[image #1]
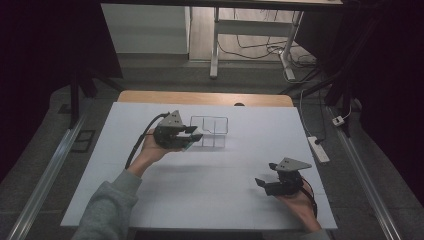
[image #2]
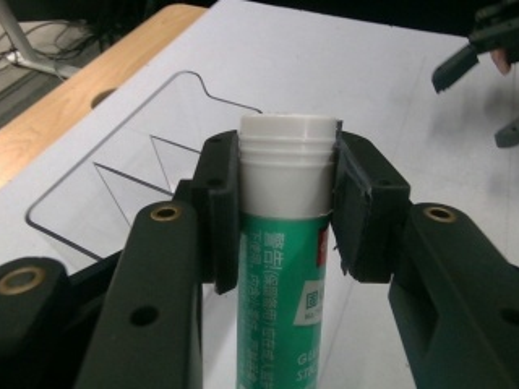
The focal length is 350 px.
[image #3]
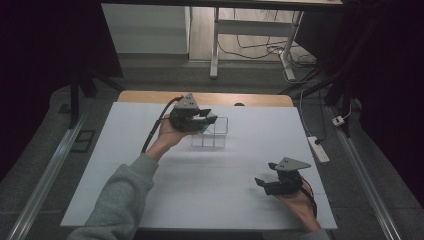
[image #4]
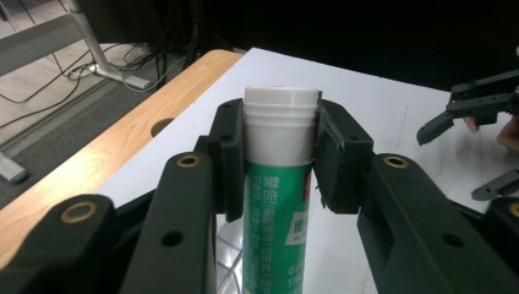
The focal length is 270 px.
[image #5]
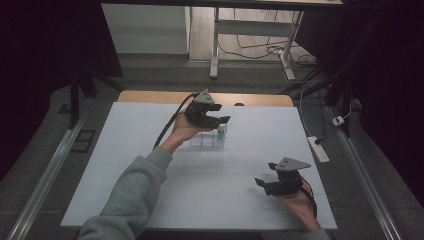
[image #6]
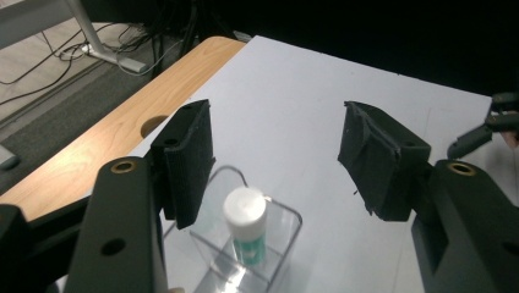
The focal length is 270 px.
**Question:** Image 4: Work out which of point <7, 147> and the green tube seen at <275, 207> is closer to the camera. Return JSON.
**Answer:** {"estimate": "green tube seen at <275, 207>"}

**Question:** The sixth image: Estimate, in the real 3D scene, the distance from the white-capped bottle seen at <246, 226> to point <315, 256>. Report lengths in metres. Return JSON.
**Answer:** {"estimate_m": 0.109}

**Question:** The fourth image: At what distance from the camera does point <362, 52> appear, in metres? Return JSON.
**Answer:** {"estimate_m": 0.903}

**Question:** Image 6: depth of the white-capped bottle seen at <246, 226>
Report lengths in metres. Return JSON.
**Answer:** {"estimate_m": 0.153}

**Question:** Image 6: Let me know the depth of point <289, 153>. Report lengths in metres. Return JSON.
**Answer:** {"estimate_m": 0.308}

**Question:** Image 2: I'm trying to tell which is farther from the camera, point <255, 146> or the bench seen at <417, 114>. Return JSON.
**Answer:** {"estimate": "bench seen at <417, 114>"}

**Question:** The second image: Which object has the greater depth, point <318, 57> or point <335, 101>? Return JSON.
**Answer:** {"estimate": "point <318, 57>"}

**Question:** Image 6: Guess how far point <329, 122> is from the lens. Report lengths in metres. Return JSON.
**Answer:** {"estimate_m": 0.340}

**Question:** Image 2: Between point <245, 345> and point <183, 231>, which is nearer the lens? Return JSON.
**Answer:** {"estimate": "point <183, 231>"}

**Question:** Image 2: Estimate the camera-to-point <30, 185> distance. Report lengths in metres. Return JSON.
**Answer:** {"estimate_m": 0.308}

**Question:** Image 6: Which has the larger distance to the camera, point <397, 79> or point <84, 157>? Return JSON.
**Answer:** {"estimate": "point <397, 79>"}

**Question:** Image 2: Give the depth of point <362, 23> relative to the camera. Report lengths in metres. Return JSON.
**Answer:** {"estimate_m": 0.470}

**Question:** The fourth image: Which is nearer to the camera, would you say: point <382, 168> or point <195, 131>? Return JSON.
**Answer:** {"estimate": "point <382, 168>"}

